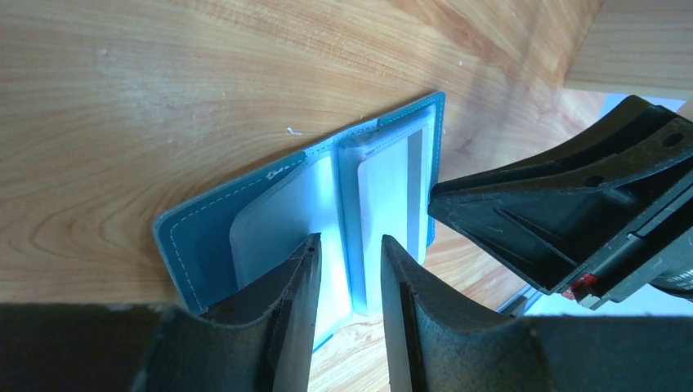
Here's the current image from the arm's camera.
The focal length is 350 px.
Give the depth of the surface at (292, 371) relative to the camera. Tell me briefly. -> 78 millimetres, roughly.
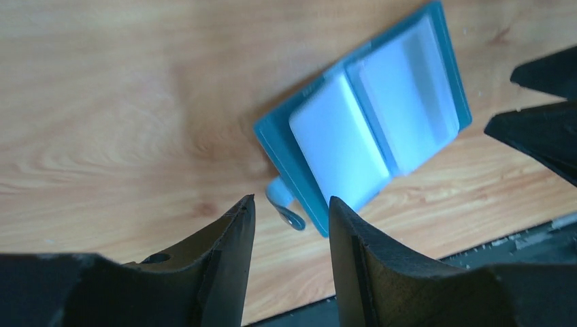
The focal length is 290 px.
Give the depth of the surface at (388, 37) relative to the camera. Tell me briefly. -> 195 millimetres, roughly.
